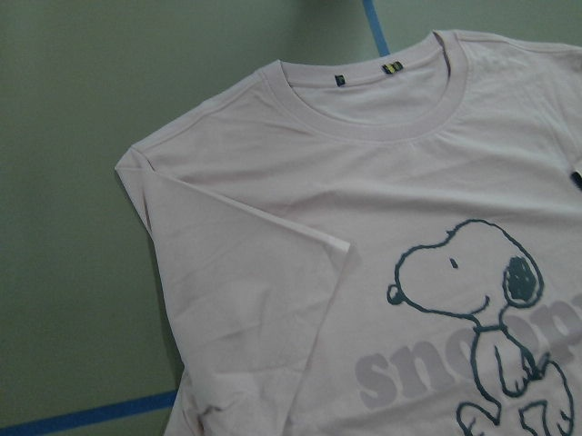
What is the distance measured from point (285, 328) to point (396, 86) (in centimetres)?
23.7

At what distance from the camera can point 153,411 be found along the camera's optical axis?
284mm

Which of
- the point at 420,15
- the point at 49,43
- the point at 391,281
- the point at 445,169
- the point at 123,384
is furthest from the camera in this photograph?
the point at 420,15

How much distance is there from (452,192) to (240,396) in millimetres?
230

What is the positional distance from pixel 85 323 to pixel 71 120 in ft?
0.573

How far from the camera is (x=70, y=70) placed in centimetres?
37.8

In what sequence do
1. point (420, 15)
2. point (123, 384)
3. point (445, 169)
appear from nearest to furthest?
point (123, 384) < point (445, 169) < point (420, 15)

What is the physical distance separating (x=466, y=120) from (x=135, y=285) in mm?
310

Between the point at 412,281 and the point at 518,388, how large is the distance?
103 mm

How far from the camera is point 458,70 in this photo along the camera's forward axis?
39.5 centimetres

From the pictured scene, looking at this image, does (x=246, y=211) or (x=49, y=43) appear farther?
(x=49, y=43)

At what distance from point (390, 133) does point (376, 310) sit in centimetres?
15.5

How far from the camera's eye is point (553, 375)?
0.303 m

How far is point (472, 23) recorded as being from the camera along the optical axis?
0.415 metres

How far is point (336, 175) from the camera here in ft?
1.151

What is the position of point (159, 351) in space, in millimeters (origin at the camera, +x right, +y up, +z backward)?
(-93, -92, -298)

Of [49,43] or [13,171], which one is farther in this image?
[49,43]

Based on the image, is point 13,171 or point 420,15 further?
point 420,15

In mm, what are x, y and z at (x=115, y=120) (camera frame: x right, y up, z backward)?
(-150, 86, -362)

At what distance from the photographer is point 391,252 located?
32.9 centimetres

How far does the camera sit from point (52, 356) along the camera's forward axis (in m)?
0.294

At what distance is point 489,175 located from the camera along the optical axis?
35.8cm

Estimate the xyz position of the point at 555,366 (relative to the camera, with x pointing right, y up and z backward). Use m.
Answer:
(0.191, -0.106, -0.305)
